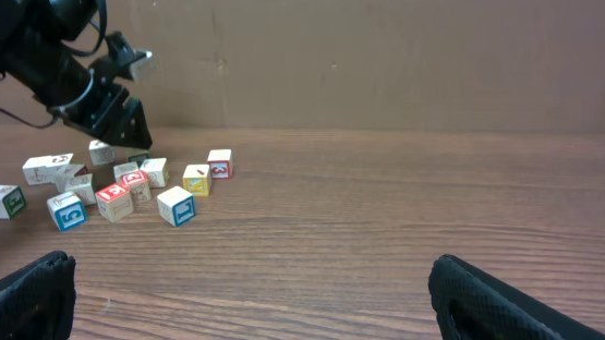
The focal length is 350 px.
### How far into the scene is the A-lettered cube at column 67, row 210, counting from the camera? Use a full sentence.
The camera is separated from the A-lettered cube at column 67, row 210 by 402 mm.

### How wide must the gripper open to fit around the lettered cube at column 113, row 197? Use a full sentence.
The lettered cube at column 113, row 197 has a width of 39 mm.

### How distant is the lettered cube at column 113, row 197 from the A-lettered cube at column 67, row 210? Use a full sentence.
The actual distance between the A-lettered cube at column 67, row 210 and the lettered cube at column 113, row 197 is close to 55 mm.

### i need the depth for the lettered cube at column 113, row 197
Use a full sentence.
The distance from the camera to the lettered cube at column 113, row 197 is 406 mm.

